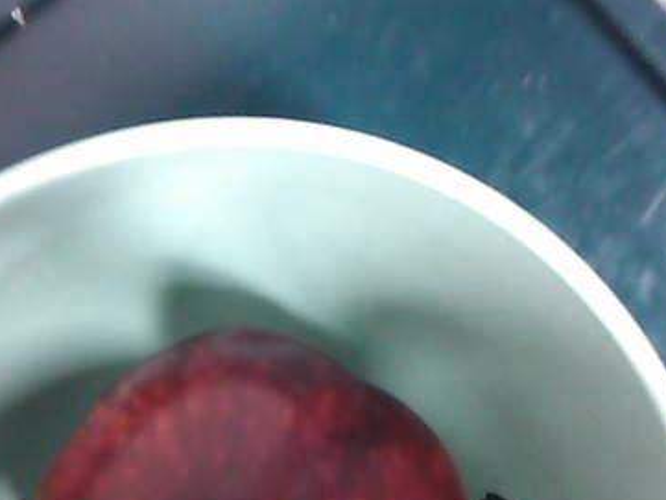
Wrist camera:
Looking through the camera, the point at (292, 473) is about 10 cm away.
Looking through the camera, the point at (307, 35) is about 18 cm away.
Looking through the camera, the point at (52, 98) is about 16 cm away.
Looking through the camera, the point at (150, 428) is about 10 cm away.
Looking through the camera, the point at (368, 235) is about 14 cm away.
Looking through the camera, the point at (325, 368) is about 11 cm away.
